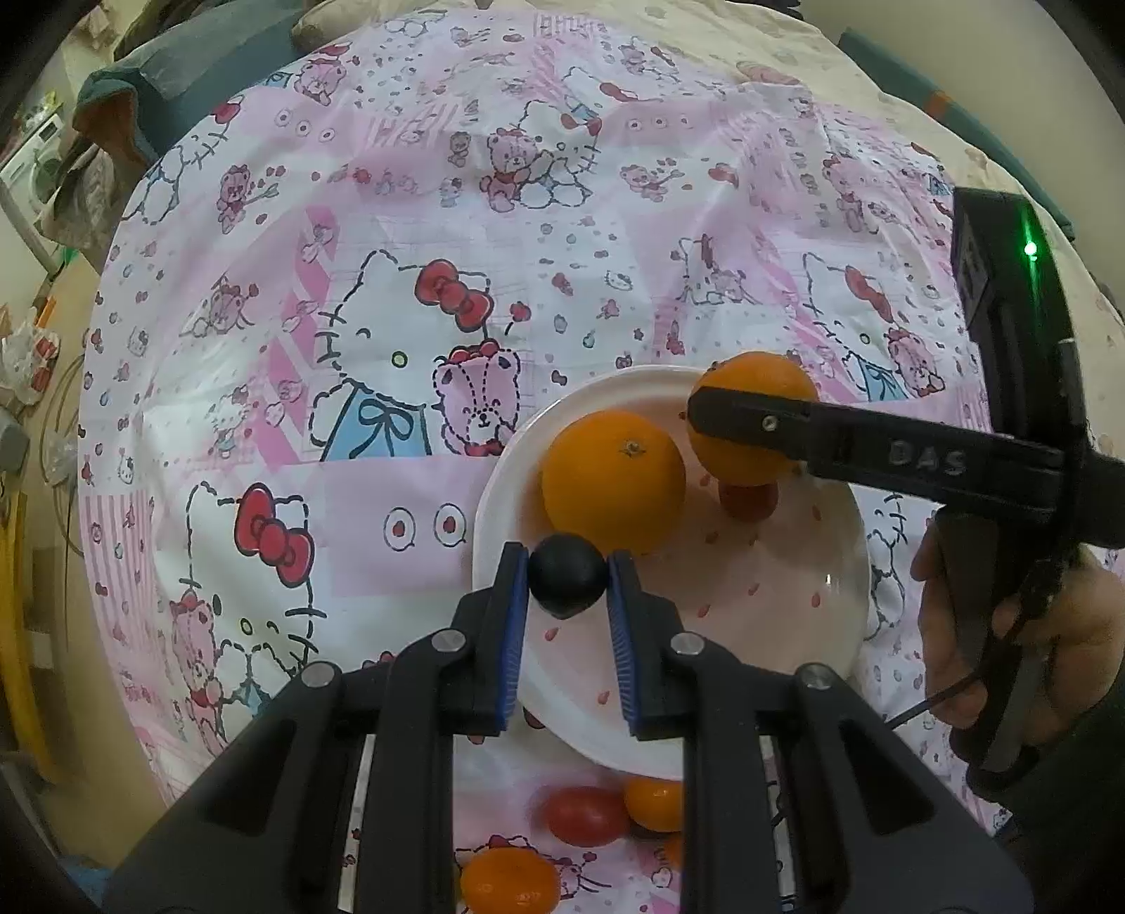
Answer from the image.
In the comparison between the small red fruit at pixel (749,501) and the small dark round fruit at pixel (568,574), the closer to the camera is the small dark round fruit.
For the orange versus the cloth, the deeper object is the cloth.
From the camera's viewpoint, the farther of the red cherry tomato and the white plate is the white plate.
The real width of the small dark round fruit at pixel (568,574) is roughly 21 mm.
